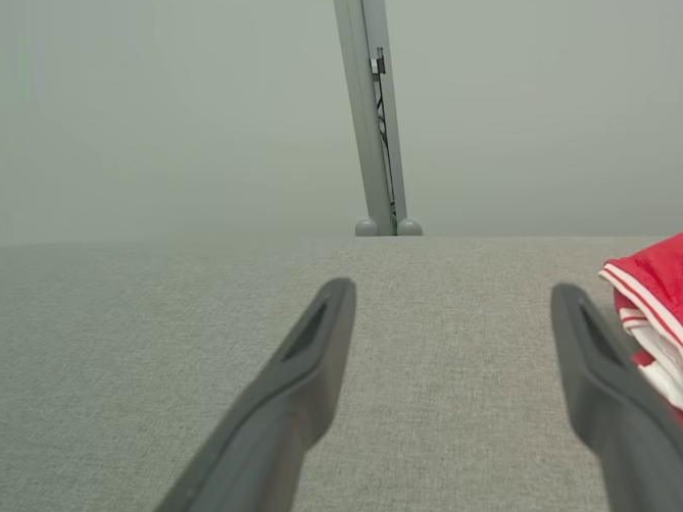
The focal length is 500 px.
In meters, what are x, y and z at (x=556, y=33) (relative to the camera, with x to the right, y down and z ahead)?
(0.270, -0.287, 0.601)

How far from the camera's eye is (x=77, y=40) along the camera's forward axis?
2.765ft

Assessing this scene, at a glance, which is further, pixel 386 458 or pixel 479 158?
pixel 479 158

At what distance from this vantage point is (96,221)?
101.8cm

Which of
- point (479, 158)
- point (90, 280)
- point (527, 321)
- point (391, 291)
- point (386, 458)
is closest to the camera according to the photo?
point (386, 458)

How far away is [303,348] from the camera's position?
0.305 ft

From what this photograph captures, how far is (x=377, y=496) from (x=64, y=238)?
971 mm

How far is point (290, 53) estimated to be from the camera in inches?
29.12

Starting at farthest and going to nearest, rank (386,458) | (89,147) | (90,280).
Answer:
(89,147) → (90,280) → (386,458)

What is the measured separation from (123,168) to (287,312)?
25.71 inches

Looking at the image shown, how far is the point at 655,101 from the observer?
0.59m

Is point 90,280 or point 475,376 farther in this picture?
point 90,280

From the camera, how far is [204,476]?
69 millimetres

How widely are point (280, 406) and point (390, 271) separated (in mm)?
359

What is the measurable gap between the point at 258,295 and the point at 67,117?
0.66 metres

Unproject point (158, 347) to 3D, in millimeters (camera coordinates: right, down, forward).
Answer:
(-125, 64, 389)

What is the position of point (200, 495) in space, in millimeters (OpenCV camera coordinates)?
(-17, 30, 67)

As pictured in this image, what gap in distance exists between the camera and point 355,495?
0.25m

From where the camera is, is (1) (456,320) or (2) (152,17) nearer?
(1) (456,320)

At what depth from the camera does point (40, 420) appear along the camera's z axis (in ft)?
1.12

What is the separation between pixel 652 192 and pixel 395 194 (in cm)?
38.7

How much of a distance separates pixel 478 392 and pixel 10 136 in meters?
0.98

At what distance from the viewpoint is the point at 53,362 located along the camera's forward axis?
1.303 feet
